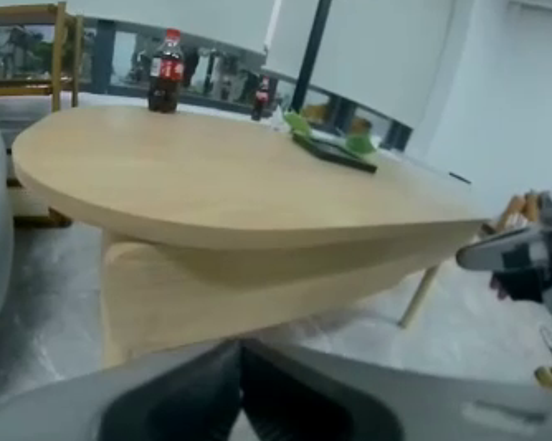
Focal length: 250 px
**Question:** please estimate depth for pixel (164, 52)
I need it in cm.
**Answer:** Roughly 36.2 cm.

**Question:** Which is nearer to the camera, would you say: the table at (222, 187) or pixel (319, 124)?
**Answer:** The table at (222, 187).

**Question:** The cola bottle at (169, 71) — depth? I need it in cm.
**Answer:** Roughly 37.6 cm.

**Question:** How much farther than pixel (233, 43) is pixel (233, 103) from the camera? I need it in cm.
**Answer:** Roughly 29.0 cm.

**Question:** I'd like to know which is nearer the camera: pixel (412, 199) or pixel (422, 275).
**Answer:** Pixel (412, 199).

